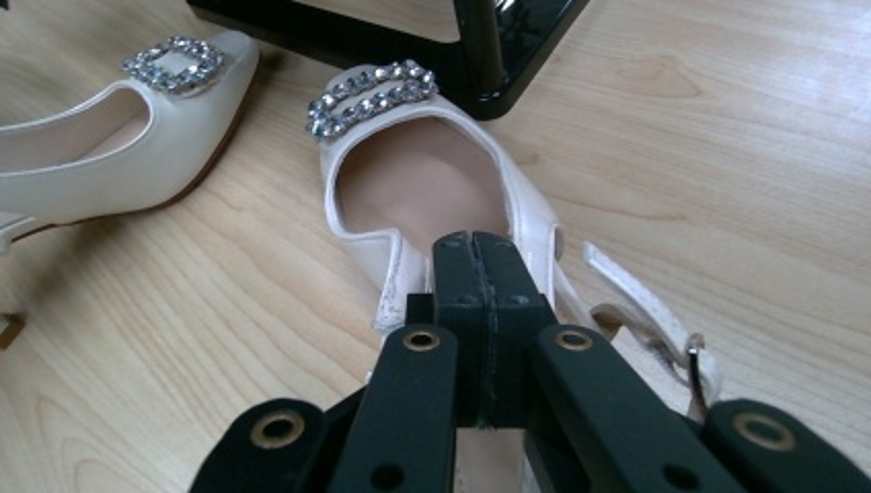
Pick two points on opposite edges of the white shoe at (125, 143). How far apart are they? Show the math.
True span ≈ 7.1 cm
Edge pixels: (99, 94), (158, 204)
Apparent span = √((158 − 99)² + (204 − 94)²) = 125 px
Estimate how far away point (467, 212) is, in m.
0.161
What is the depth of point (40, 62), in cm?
35.9
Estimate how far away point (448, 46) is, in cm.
23.2
